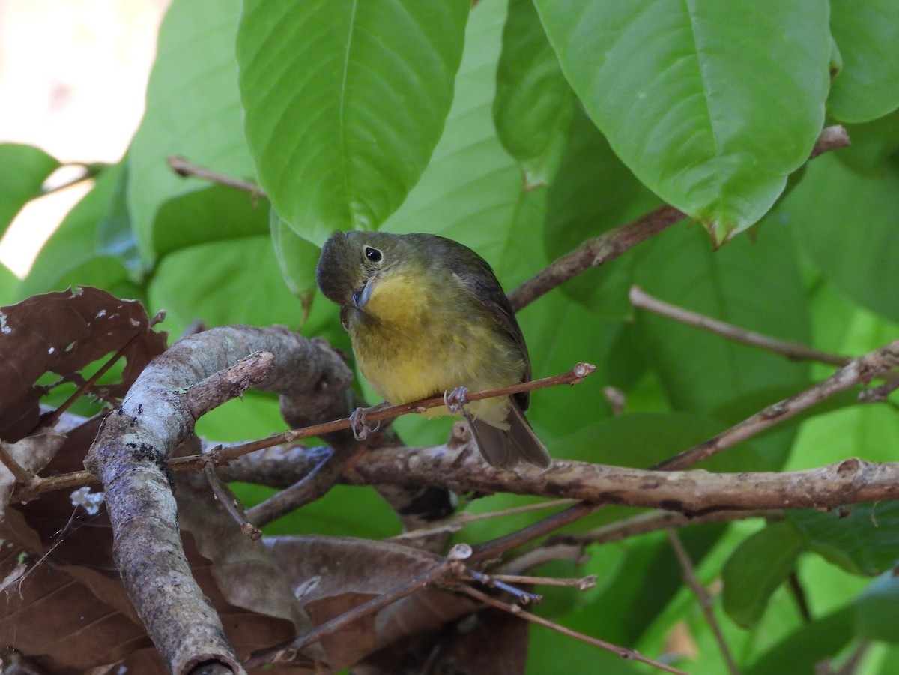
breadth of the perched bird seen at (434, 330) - 2.4 in
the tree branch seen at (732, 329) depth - 21.9 in
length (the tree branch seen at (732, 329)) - 3.4 in
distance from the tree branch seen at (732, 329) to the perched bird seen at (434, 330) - 4.5 in
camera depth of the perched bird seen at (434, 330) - 21.0 in
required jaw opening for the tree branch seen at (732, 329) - 0.2 in
